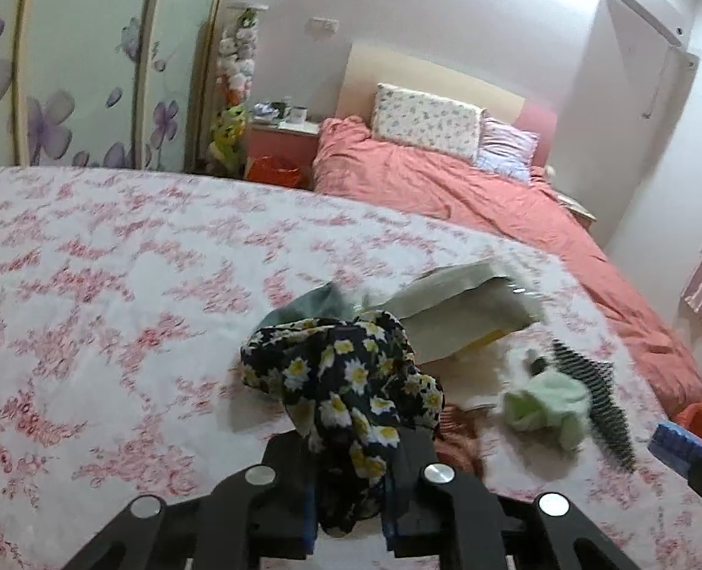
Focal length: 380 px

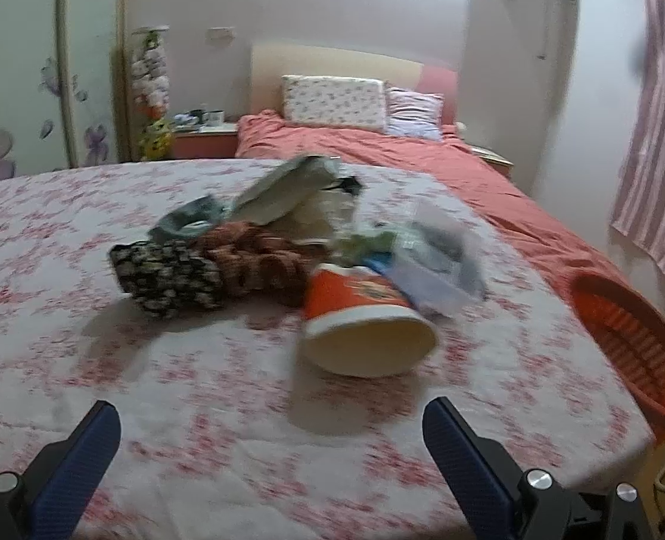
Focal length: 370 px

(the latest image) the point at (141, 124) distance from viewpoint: 2.10 metres.
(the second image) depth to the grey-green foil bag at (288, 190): 0.34 metres.
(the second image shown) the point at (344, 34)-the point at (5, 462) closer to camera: The point at (5, 462).
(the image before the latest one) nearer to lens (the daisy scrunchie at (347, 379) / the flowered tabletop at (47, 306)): The daisy scrunchie.
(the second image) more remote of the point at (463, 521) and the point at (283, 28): The point at (283, 28).
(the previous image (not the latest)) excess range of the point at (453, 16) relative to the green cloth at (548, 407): 1.65 metres.
